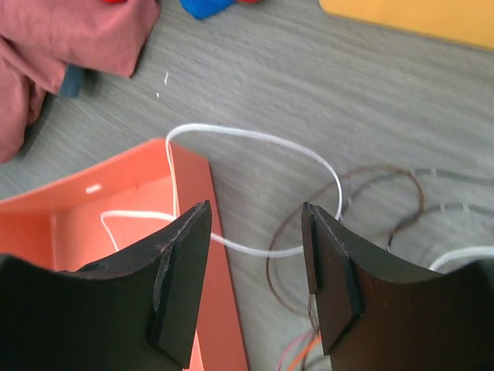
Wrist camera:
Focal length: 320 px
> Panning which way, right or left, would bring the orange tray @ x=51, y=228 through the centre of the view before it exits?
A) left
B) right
A
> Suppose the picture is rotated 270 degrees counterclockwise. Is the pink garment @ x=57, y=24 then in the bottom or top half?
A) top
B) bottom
A
